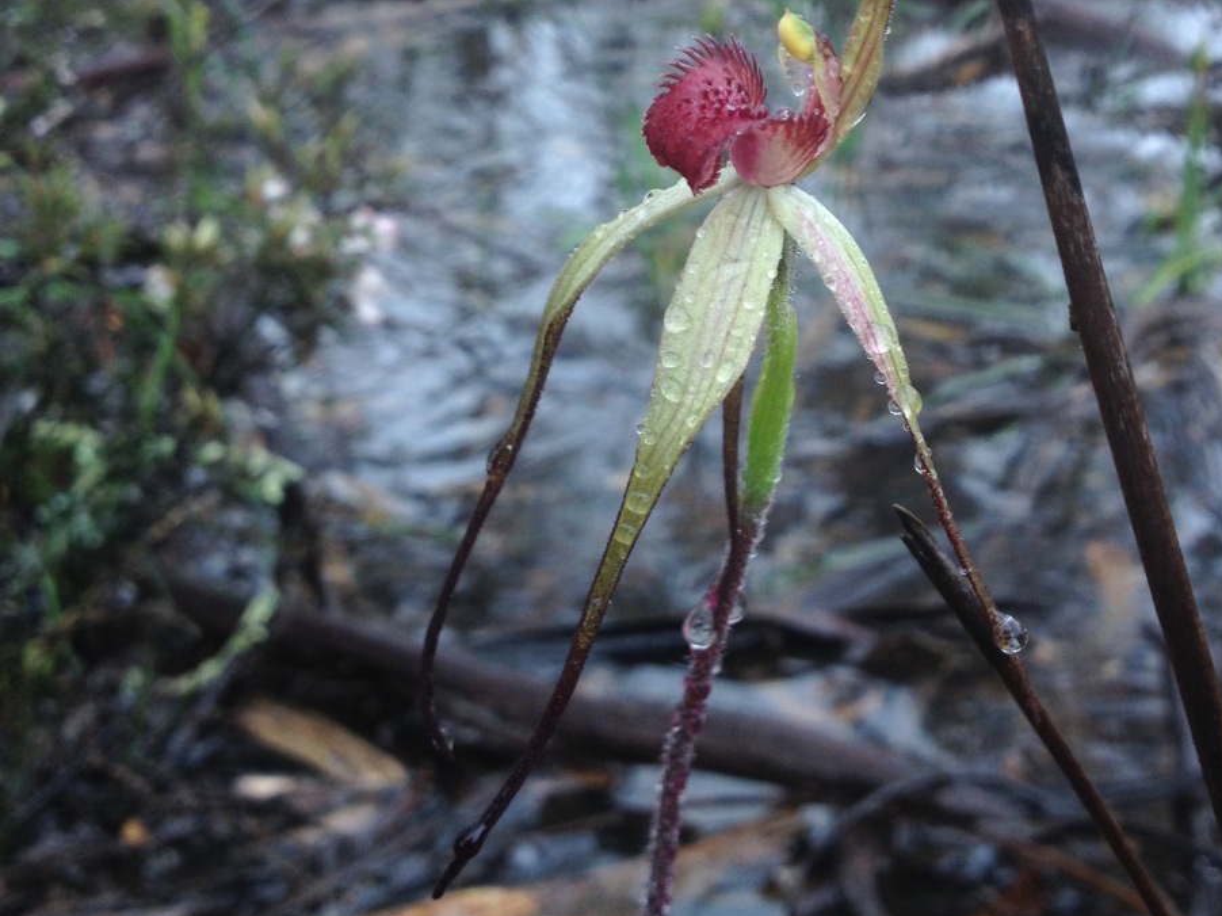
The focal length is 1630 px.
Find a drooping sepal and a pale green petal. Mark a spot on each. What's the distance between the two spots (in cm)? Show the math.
Drooping sepal: pixel (668, 428), depth: about 9.8 cm
Pale green petal: pixel (533, 384), depth: about 10.1 cm
Offset across the image: about 0.9 cm
Depth offset = 10.1 - 9.8 = 0.3 cm
Distance = sqrt(offset across the image^2 + depth offset^2) = sqrt(0.9^2 + 0.3^2) = 0.9 cm
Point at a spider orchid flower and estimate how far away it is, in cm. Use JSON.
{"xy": [734, 241], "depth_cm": 10.6}
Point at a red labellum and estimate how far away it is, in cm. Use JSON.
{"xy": [730, 121], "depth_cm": 11.2}
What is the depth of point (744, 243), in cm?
10.6
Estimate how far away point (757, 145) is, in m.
0.107
